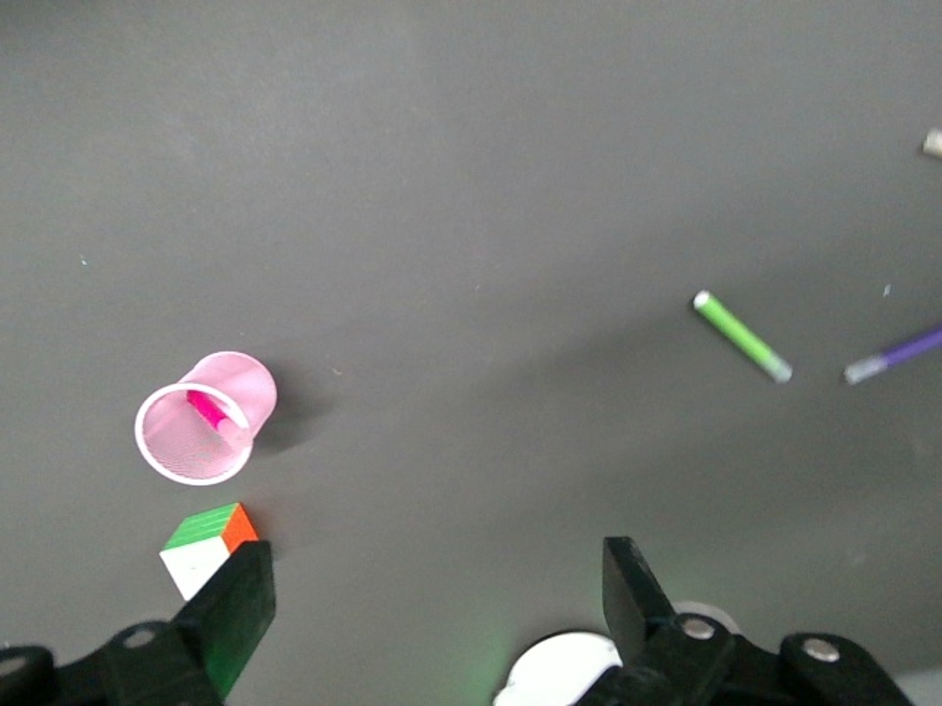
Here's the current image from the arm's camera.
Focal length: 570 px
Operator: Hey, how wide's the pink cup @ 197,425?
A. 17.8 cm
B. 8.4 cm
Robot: B. 8.4 cm
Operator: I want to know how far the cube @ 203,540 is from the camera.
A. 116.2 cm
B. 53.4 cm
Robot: B. 53.4 cm
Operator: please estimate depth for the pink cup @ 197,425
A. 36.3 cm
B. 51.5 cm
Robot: B. 51.5 cm
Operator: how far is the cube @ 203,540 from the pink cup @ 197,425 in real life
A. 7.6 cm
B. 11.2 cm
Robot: B. 11.2 cm
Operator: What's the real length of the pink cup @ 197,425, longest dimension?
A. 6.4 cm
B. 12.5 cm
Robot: B. 12.5 cm
